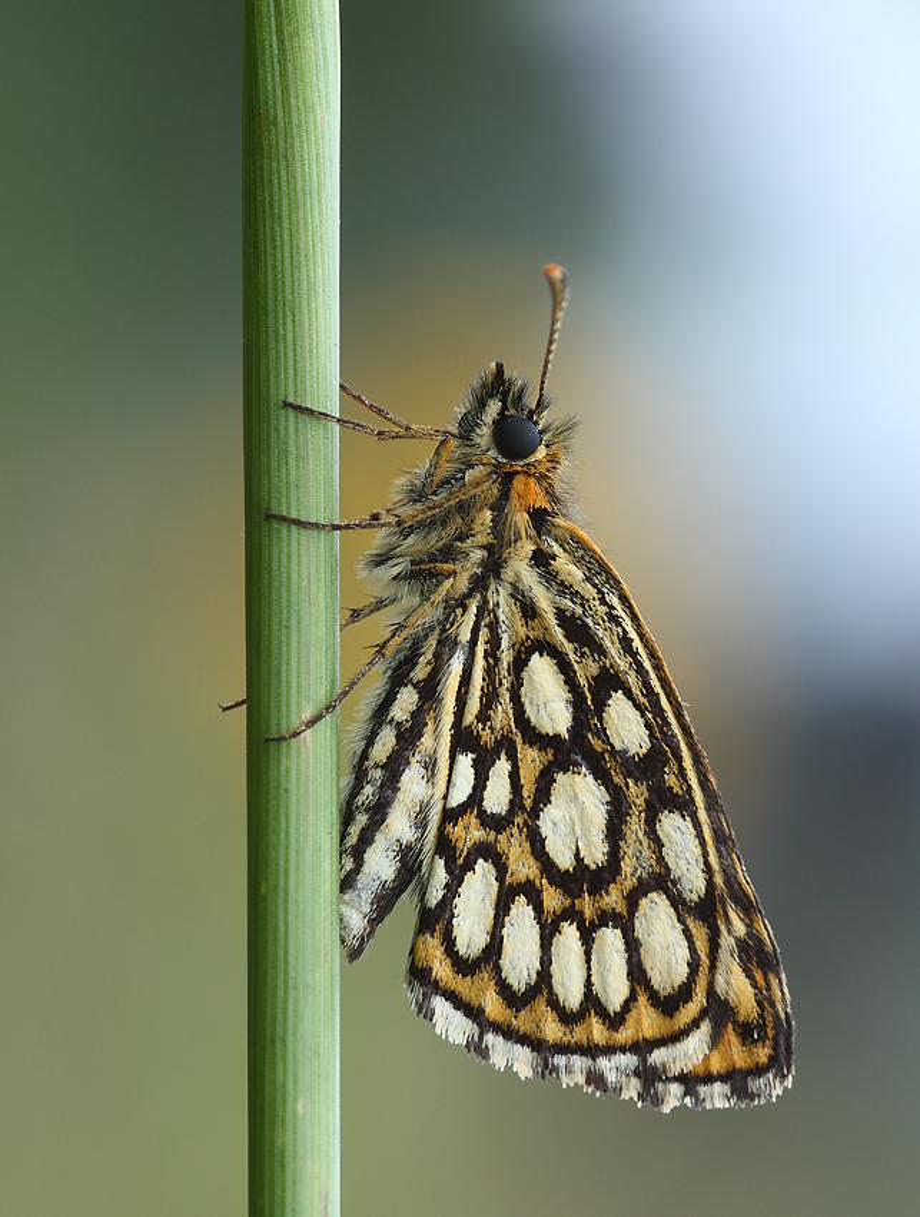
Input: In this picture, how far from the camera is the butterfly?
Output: about 3.5 centimetres
